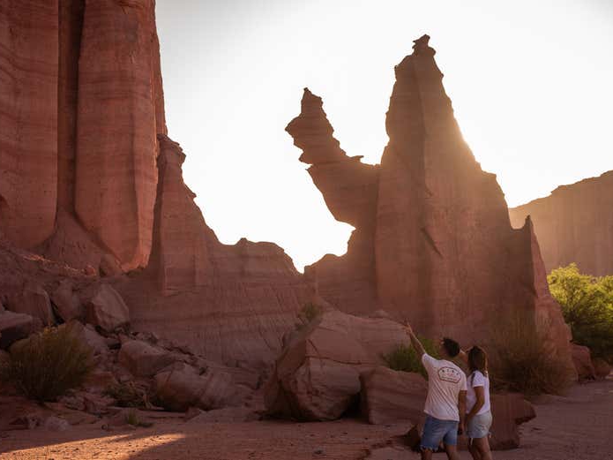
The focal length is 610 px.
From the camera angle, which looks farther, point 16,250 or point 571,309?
point 571,309

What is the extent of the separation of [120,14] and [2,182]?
11.2 meters

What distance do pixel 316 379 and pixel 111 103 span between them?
21.5 meters

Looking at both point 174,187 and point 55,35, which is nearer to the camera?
point 174,187

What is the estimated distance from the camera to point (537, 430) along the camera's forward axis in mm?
10856

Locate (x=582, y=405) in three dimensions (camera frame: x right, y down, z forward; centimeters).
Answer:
(694, 441, 1524)

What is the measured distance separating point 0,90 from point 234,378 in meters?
14.9

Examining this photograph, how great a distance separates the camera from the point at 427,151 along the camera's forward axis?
2546 centimetres

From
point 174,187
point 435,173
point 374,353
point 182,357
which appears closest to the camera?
point 374,353

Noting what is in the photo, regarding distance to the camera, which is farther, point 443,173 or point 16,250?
point 443,173

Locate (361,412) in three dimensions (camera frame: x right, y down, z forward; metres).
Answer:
(1.00, 3.35, 11.19)

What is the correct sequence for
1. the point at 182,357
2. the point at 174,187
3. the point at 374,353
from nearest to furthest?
the point at 374,353, the point at 182,357, the point at 174,187

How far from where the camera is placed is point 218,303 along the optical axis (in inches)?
751

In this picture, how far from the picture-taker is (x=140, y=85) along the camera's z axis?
2962 cm

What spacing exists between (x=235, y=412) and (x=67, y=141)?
1988 centimetres

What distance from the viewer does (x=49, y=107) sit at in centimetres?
2597

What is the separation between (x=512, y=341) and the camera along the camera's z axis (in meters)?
17.1

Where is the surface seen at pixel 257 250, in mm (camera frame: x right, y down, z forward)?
(-1686, 694, 20956)

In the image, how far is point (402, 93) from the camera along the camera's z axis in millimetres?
26943

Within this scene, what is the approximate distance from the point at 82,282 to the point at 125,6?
55.9ft

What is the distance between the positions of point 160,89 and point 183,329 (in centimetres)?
2306

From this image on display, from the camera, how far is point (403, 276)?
2498 cm

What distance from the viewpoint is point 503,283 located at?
24.1 metres
